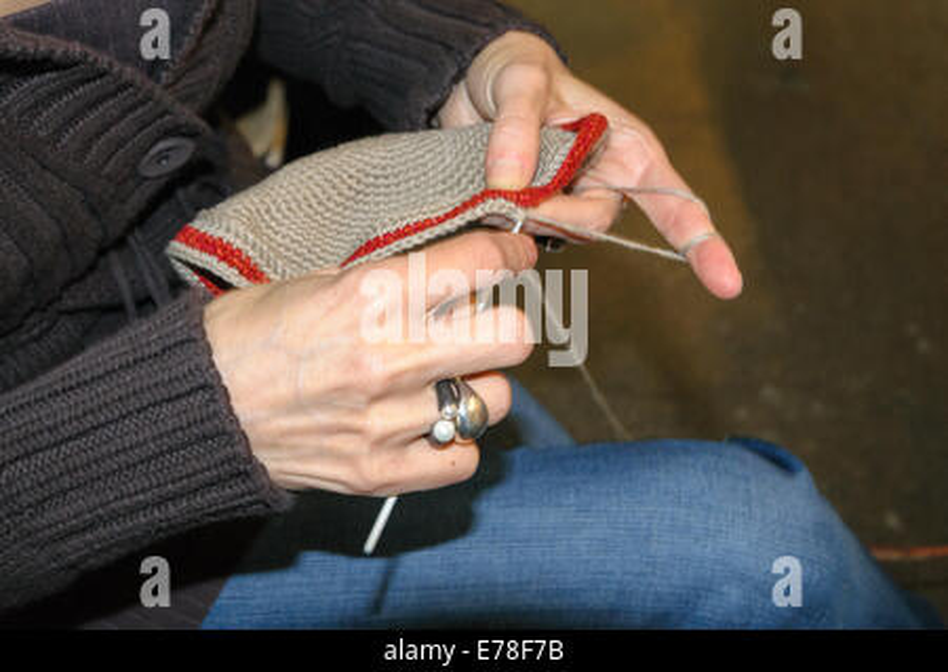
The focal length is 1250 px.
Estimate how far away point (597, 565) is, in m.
0.55
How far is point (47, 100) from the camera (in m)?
0.48
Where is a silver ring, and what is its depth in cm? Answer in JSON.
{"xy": [458, 411], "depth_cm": 46.9}
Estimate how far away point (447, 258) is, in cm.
45.7
